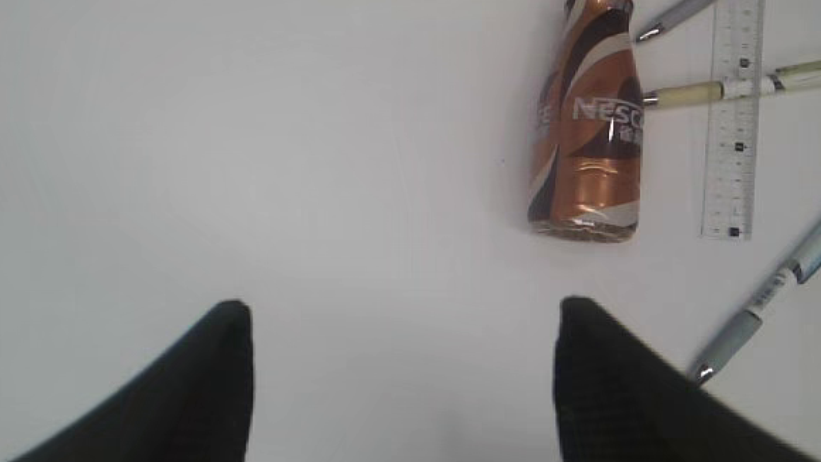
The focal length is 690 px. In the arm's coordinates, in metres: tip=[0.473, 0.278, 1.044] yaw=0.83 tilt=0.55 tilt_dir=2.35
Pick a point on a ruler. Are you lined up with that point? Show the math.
Ruler: at (728, 199)
Where the gripper would land: (383, 312)
Offset right in the image ≈ 0.200 m
Offset up in the image ≈ 0.066 m
Image right, in the arm's axes = (cos(yaw), sin(yaw)) = (cos(0.83), sin(0.83)) = (0.675, 0.738)
Image up, in the arm's axes = (-sin(yaw), cos(yaw)) = (-0.738, 0.675)
Move = offset right * image right + offset up * image up = 0.200 * (0.675, 0.738) + 0.066 * (-0.738, 0.675) = (0.086, 0.192) m
New position = tip + move = (0.473, 0.278) + (0.086, 0.192) = (0.559, 0.470) m
Distance to move = sqrt(0.086^2 + 0.192^2) = 0.210 m
Lined up (within 0.02 m)? 0.210 >= 0.02, so no
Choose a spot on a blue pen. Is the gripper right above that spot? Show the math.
Blue pen: at (792, 274)
Where the gripper would land: (383, 312)
Offset right in the image ≈ 0.229 m
Offset up in the image ≈ 0.022 m
Image right, in the arm's axes = (cos(yaw), sin(yaw)) = (cos(0.83), sin(0.83)) = (0.675, 0.738)
Image up, in the arm's axes = (-sin(yaw), cos(yaw)) = (-0.738, 0.675)
Move = offset right * image right + offset up * image up = 0.229 * (0.675, 0.738) + 0.022 * (-0.738, 0.675) = (0.138, 0.184) m
New position = tip + move = (0.473, 0.278) + (0.138, 0.184) = (0.611, 0.462) m
Distance to move = sqrt(0.138^2 + 0.184^2) = 0.230 m
Lined up (within 0.02 m)? 0.230 >= 0.02, so no
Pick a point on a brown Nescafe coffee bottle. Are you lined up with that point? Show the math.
Brown Nescafe coffee bottle: at (584, 190)
Where the gripper would land: (383, 312)
Offset right in the image ≈ 0.100 m
Offset up in the image ≈ 0.062 m
Image right, in the arm's axes = (cos(yaw), sin(yaw)) = (cos(0.83), sin(0.83)) = (0.675, 0.738)
Image up, in the arm's axes = (-sin(yaw), cos(yaw)) = (-0.738, 0.675)
Move = offset right * image right + offset up * image up = 0.100 * (0.675, 0.738) + 0.062 * (-0.738, 0.675) = (0.022, 0.116) m
New position = tip + move = (0.473, 0.278) + (0.022, 0.116) = (0.495, 0.394) m
Distance to move = sqrt(0.022^2 + 0.116^2) = 0.118 m
Lined up (within 0.02 m)? 0.118 >= 0.02, so no
